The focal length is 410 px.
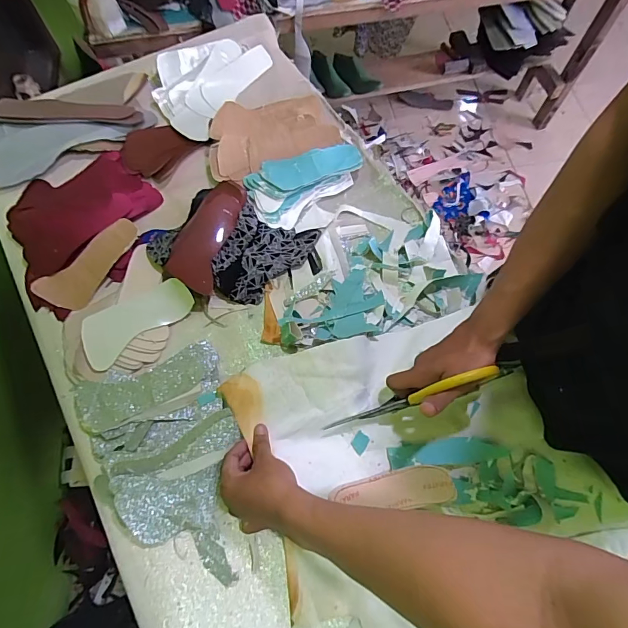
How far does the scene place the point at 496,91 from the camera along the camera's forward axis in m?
1.844

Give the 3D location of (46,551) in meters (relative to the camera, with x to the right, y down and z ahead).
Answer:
(-0.692, 0.615, 1.066)

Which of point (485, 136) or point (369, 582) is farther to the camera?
point (485, 136)

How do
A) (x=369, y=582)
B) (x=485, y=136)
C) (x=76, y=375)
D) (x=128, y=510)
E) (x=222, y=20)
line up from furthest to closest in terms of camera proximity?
(x=485, y=136)
(x=222, y=20)
(x=76, y=375)
(x=128, y=510)
(x=369, y=582)

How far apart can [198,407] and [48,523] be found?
864mm

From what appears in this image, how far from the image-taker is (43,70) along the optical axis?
152.1cm

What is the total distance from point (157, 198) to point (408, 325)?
0.458m

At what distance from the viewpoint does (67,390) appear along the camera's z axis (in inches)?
22.15

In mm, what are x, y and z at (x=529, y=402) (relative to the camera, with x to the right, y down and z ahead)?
(285, 117, 547)

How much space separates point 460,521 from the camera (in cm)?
29.4

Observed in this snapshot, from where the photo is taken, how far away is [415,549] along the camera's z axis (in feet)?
0.949

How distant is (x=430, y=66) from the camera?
5.250ft

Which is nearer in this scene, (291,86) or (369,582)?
(369,582)

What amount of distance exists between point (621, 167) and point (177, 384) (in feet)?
1.764

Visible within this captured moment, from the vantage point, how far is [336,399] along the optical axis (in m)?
0.526

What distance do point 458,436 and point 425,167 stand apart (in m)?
1.405

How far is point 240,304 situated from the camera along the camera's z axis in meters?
0.614

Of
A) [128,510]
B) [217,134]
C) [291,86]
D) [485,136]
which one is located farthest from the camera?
[485,136]

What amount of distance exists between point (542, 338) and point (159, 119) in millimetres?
713

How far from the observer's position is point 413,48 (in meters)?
1.791

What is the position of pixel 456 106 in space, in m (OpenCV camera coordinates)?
(0.636, -0.925, 1.839)

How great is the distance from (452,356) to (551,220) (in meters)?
0.171

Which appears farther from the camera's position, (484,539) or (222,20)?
(222,20)
